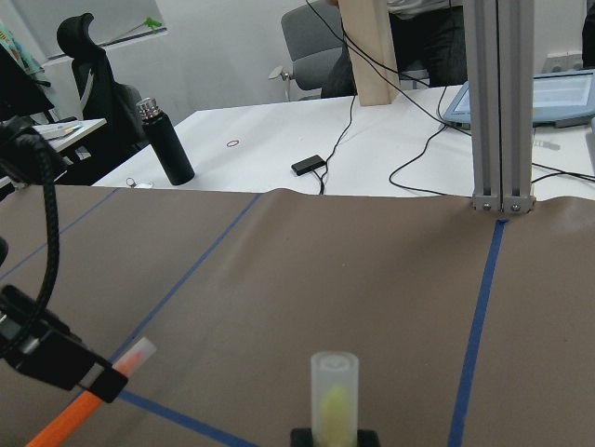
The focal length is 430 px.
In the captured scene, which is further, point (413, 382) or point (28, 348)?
point (413, 382)

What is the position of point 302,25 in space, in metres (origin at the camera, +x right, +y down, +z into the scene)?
(0.026, -1.044, 2.281)

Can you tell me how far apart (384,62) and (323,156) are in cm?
32.5

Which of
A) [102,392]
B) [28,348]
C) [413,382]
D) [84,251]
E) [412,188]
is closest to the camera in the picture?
[28,348]

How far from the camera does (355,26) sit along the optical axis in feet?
3.661

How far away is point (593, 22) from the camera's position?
124.7cm

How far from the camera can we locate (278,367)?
0.450 metres

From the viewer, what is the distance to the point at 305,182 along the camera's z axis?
972mm

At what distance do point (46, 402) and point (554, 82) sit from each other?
1.114 meters

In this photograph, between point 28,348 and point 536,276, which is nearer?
point 28,348

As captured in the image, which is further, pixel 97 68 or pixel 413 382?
pixel 97 68

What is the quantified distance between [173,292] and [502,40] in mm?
503

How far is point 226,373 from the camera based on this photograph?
0.462m

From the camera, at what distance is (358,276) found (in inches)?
20.71

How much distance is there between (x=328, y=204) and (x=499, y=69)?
310 mm

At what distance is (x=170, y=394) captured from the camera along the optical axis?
46.1 centimetres

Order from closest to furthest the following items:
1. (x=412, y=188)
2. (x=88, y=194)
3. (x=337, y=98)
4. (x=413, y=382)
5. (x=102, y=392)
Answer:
(x=102, y=392) < (x=413, y=382) < (x=412, y=188) < (x=88, y=194) < (x=337, y=98)

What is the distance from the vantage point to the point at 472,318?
1.413 feet

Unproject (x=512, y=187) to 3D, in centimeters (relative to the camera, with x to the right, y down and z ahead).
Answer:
(25.9, -4.1, 51.6)

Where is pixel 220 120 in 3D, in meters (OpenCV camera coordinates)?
(-0.272, -0.358, 1.517)

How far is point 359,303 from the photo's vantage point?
490 mm

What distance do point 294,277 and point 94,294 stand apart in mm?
324

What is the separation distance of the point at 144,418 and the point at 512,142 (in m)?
0.498
